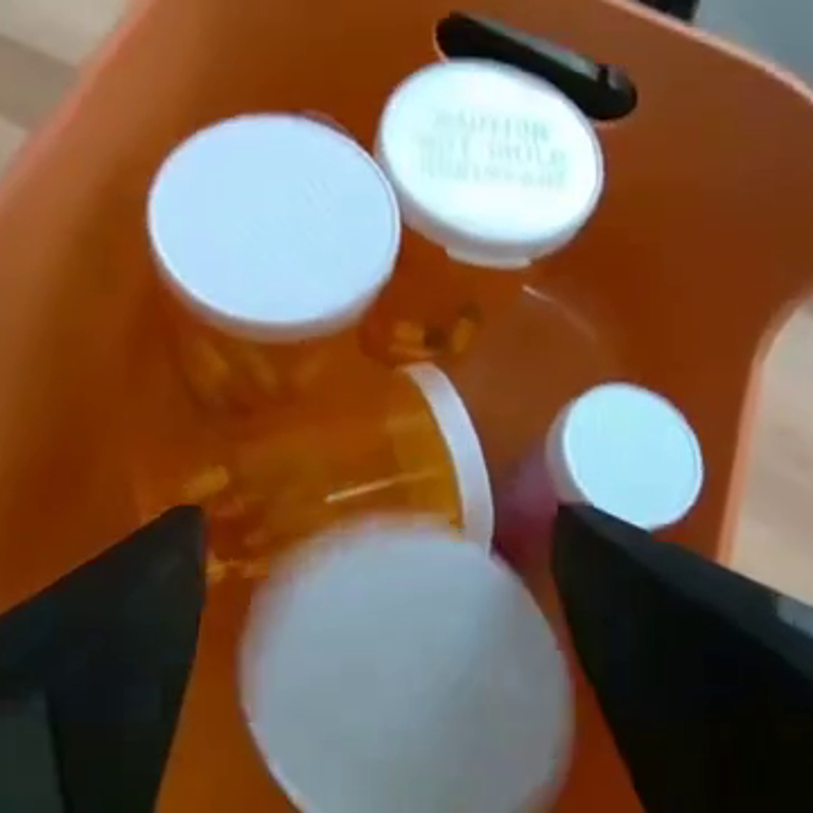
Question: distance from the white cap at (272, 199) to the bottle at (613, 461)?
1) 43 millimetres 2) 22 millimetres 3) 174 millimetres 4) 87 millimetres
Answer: 4

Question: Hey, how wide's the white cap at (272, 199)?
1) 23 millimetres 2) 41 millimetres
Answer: 2

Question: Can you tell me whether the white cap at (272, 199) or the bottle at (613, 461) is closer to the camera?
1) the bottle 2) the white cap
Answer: 2

